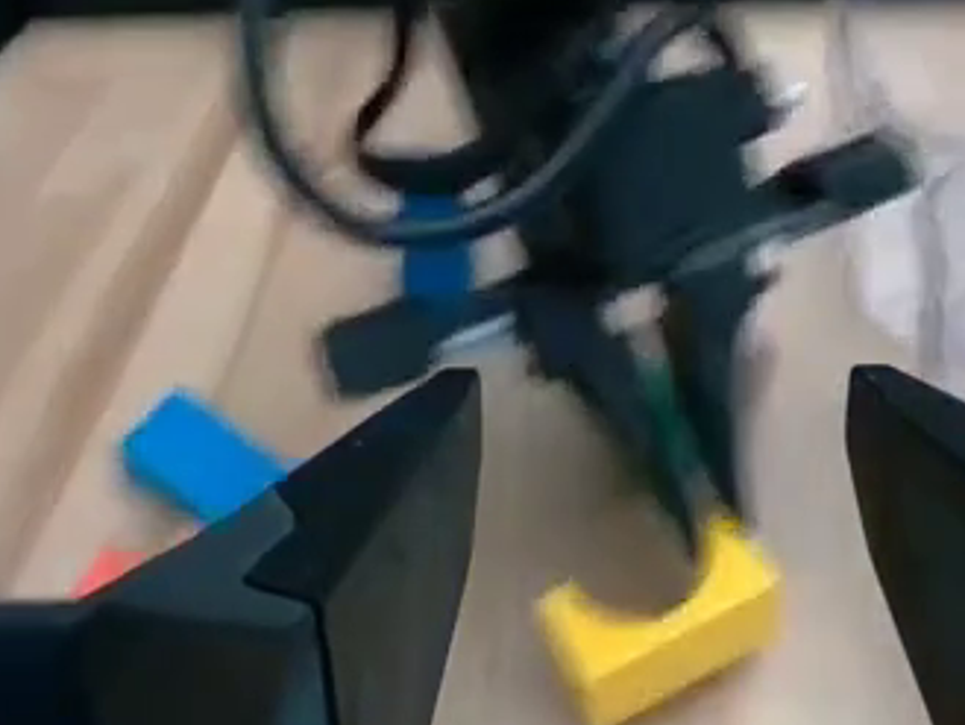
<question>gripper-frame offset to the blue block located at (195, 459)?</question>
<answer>left 14.3 centimetres; down 13.2 centimetres; forward 18.6 centimetres</answer>
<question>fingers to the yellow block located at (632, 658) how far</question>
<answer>17.8 centimetres</answer>
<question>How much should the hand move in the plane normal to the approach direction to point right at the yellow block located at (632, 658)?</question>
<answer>right 0.4 centimetres; down 14.3 centimetres</answer>
